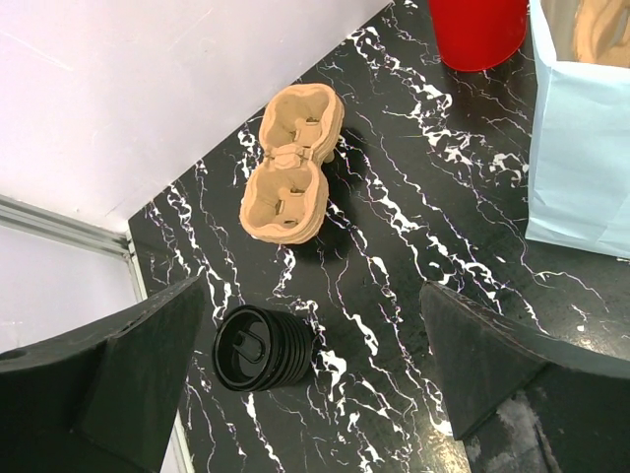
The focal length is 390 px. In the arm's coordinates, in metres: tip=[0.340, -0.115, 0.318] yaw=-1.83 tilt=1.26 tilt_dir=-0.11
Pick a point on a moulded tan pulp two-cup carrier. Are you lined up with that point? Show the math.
Moulded tan pulp two-cup carrier: pixel (283, 207)
Spot straight below the gripper: (435, 349)
Offset right in the image ≈ -0.175 m
Offset up in the image ≈ 0.185 m
Image right, in the arm's axes = (cos(yaw), sin(yaw)) = (cos(-1.83), sin(-1.83)) = (-0.256, -0.967)
Image up, in the arm's axes = (-sin(yaw), cos(yaw)) = (0.967, -0.256)
Move = offset right · image right + offset up · image up = -0.175 · (-0.256, -0.967) + 0.185 · (0.967, -0.256) = (0.224, 0.122) m
Goal = tip + move = (0.340, -0.115) + (0.224, 0.122) = (0.564, 0.007) m
Length of the move = √(0.224² + 0.122²) = 0.255 m
Lined up (within 0.02 m)? 0.255 ≥ 0.02, so no
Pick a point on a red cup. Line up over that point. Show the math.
Red cup: pixel (479, 33)
Spot straight below the gripper: (435, 349)
Offset right in the image ≈ 0.094 m
Offset up in the image ≈ 0.337 m
Image right, in the arm's axes = (cos(yaw), sin(yaw)) = (cos(-1.83), sin(-1.83)) = (-0.256, -0.967)
Image up, in the arm's axes = (-sin(yaw), cos(yaw)) = (0.967, -0.256)
Move = offset right · image right + offset up · image up = 0.094 · (-0.256, -0.967) + 0.337 · (0.967, -0.256) = (0.302, -0.177) m
Goal = tip + move = (0.340, -0.115) + (0.302, -0.177) = (0.642, -0.292) m
Length of the move = √(0.302² + (-0.177)²) = 0.350 m
Lined up to begin with (within 0.02 m)? 0.350 ≥ 0.02, so no
